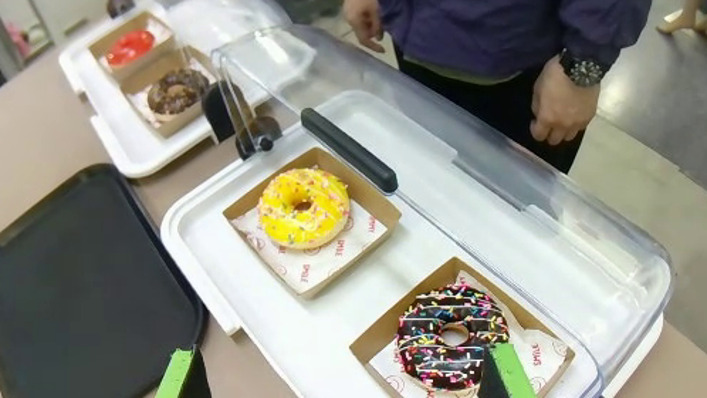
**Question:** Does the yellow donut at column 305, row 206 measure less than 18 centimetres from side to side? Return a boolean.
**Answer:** true

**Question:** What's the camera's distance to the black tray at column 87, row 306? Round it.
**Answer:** ~51 centimetres

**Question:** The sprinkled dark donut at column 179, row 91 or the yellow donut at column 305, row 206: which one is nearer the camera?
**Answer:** the yellow donut

